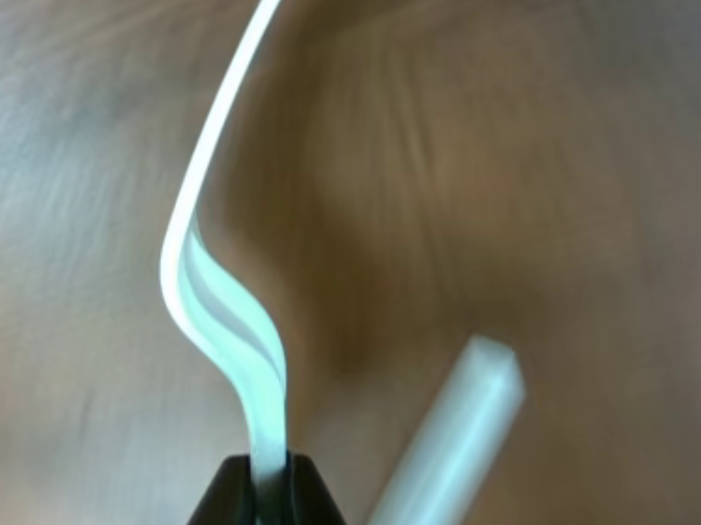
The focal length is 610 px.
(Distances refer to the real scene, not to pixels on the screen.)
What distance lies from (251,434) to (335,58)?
0.066 metres

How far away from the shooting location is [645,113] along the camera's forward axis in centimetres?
10.0

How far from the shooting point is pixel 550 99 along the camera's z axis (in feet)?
0.322

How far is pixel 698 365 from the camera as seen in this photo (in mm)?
115

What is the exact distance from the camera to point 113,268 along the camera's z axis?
0.101 metres

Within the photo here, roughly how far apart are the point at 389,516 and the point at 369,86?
0.080 m

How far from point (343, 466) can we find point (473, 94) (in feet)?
0.232

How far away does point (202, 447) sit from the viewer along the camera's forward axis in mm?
113

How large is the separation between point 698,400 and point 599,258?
1.36 inches

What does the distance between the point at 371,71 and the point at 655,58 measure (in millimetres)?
43

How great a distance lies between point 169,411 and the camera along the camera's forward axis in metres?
0.110

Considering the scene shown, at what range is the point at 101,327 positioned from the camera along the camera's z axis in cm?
10.4

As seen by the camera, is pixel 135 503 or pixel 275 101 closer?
pixel 275 101

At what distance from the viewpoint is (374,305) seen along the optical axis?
107mm

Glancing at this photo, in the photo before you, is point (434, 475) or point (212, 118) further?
point (434, 475)

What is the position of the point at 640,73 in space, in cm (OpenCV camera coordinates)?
(4.3, -2.9, 9.8)

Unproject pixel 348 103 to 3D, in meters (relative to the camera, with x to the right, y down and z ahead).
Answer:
(-0.001, -0.025, 0.096)

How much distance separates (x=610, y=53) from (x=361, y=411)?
0.072m

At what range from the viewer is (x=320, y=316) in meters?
0.107

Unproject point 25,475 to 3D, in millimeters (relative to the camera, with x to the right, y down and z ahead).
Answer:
(-65, 43, 113)

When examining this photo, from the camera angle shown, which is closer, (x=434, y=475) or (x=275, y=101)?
(x=275, y=101)
